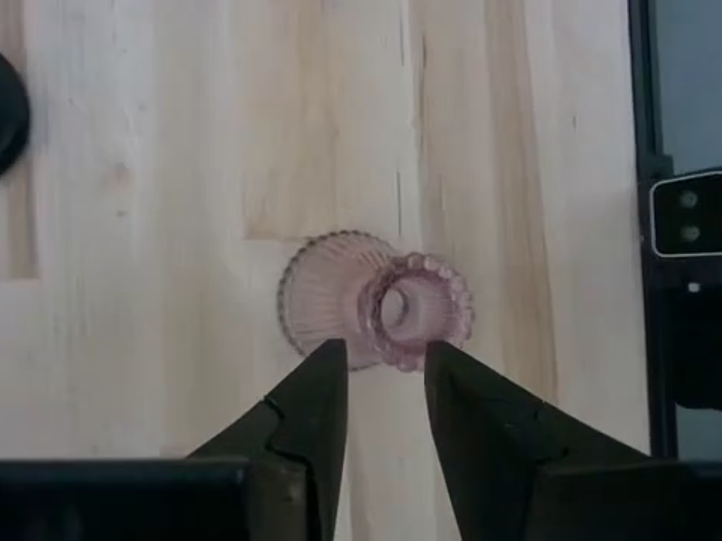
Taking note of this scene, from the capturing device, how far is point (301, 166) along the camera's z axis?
25.8 centimetres

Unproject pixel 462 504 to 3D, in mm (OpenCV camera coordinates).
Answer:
(17, 40, 84)

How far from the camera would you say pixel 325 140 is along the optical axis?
262 millimetres

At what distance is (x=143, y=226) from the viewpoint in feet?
0.762

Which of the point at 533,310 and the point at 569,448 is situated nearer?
the point at 569,448

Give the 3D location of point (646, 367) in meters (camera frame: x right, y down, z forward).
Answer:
(0.188, 0.064, 0.326)

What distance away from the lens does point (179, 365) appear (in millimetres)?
236

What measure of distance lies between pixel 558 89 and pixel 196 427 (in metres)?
0.292

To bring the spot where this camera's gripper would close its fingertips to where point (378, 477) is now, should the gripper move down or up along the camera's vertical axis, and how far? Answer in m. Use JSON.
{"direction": "down", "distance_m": 0.094}

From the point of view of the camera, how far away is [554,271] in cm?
30.6

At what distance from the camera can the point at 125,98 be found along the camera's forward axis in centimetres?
23.1

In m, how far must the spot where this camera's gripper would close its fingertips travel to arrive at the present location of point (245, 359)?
0.153

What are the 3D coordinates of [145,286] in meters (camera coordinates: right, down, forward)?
(-0.105, 0.008, 0.232)

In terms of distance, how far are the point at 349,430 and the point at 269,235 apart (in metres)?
0.113

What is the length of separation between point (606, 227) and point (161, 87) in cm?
27.7

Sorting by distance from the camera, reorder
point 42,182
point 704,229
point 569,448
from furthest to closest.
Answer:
1. point 704,229
2. point 42,182
3. point 569,448

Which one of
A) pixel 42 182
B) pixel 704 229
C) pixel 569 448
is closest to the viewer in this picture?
pixel 569 448

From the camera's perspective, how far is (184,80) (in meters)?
0.239

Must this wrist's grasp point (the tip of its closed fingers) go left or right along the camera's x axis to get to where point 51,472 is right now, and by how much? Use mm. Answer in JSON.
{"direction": "left", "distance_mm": 29}

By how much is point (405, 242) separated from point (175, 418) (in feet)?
0.496

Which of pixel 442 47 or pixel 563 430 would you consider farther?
pixel 442 47

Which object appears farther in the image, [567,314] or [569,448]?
[567,314]

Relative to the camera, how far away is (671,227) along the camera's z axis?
0.311m

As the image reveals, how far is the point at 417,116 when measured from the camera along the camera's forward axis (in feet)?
0.918

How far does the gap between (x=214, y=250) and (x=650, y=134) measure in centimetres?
29.6

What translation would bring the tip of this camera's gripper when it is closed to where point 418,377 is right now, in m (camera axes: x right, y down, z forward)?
(0.026, 0.040, 0.166)

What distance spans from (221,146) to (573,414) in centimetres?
26.2
